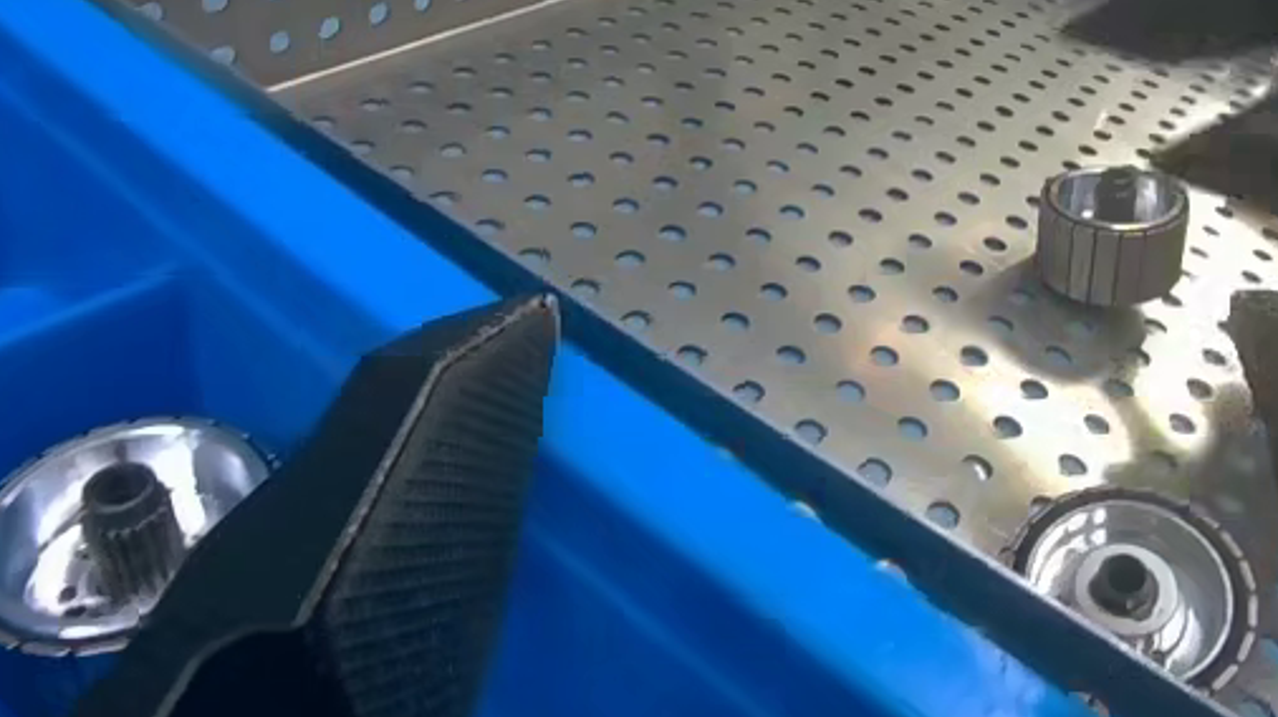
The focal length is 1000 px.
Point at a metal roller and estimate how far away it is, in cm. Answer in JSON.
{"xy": [1115, 223], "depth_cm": 25.2}
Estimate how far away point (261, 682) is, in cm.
5.6
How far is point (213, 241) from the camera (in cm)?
13.1
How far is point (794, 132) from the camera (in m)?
0.29
